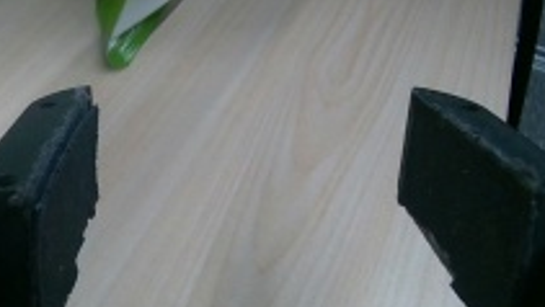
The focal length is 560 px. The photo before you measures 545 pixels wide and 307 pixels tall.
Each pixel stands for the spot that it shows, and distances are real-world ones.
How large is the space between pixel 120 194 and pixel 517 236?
5.48 inches

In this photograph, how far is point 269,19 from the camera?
0.26 metres

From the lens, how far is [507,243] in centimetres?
8.0

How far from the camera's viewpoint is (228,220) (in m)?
0.19

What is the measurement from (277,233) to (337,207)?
0.03m

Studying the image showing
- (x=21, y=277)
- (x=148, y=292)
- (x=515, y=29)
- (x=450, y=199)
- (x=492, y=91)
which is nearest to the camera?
(x=21, y=277)

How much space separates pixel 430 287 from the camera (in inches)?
7.55

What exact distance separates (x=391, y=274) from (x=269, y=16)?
0.13m

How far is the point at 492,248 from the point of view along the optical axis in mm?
84

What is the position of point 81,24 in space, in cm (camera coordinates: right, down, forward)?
(-8.5, -5.7, 23.7)

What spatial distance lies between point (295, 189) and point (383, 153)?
0.04 meters

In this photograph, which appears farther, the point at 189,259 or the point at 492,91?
the point at 492,91

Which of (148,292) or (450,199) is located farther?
(148,292)

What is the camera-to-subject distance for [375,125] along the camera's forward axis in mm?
232

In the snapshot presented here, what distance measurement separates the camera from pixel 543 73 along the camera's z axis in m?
1.31

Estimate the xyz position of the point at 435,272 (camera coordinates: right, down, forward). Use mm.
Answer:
(52, 38, 196)

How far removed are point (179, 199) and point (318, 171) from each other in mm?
53

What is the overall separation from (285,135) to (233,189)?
0.03m

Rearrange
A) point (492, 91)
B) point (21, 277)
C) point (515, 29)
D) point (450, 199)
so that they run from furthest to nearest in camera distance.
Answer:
point (515, 29) → point (492, 91) → point (450, 199) → point (21, 277)

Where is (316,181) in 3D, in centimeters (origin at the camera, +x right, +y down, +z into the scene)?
(1.5, 1.0, 20.9)

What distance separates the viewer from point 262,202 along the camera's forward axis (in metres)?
0.20

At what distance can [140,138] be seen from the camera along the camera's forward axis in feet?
0.68
